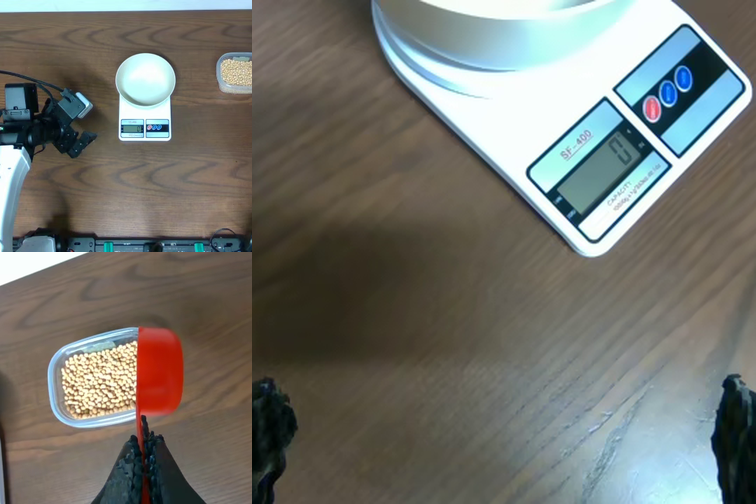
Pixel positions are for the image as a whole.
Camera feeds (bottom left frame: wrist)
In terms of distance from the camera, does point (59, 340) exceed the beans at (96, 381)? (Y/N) Y
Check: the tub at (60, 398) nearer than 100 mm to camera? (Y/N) N
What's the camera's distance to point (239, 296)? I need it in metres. 0.356 m
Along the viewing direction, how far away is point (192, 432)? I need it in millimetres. 326 mm
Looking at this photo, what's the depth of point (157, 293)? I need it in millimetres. 391 mm
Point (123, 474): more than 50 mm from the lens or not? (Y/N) Y
